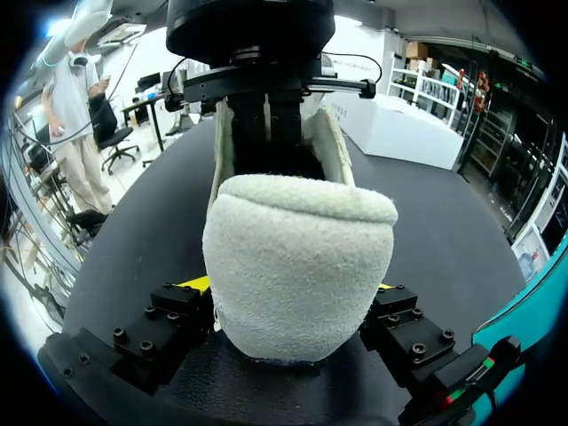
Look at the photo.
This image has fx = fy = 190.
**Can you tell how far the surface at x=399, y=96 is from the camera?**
approximately 3.40 meters

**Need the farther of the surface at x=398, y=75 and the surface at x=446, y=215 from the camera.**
the surface at x=398, y=75

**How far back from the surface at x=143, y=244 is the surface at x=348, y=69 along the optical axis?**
approximately 2.87 meters

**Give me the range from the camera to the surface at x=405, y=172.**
approximately 0.29 meters

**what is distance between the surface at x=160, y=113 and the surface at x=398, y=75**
approximately 5.01 meters

